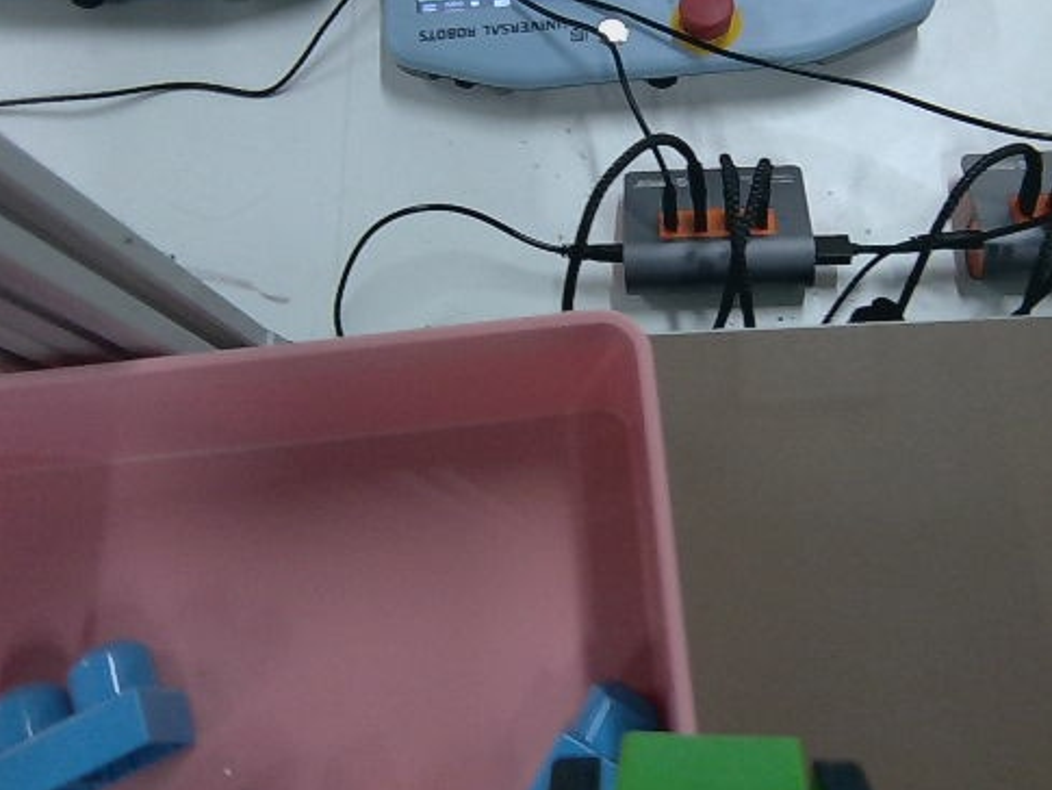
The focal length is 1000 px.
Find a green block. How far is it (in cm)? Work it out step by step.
Pixel: (662, 765)
Endpoints: (621, 763), (805, 763)
Size in the image = 805 - 621 = 184 px
Physical size ≈ 3.1 cm
Distance from the camera = focal length · physical size / size in the image = 1000 · 3.1 / 184 = 16.8 cm
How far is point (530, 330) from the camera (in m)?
0.295
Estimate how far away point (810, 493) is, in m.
0.378
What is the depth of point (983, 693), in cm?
35.2
